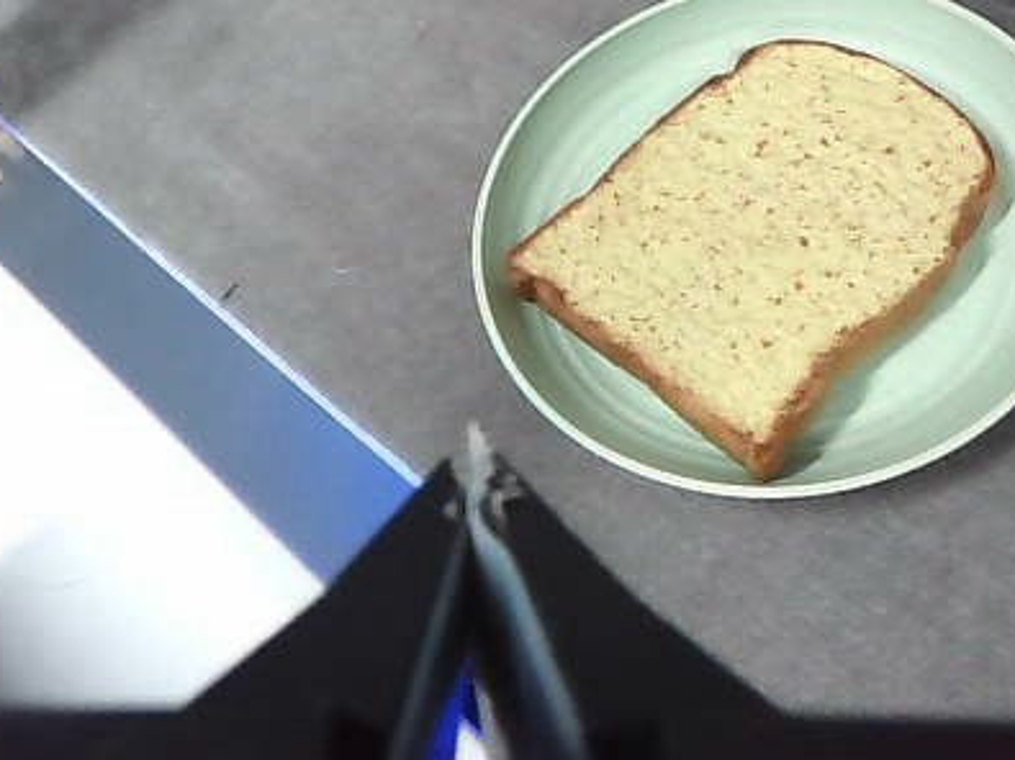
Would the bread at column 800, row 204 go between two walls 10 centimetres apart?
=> Nope.
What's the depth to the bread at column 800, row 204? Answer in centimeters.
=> 37.6 centimetres.
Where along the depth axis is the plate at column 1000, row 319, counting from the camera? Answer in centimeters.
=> 35.5 centimetres.
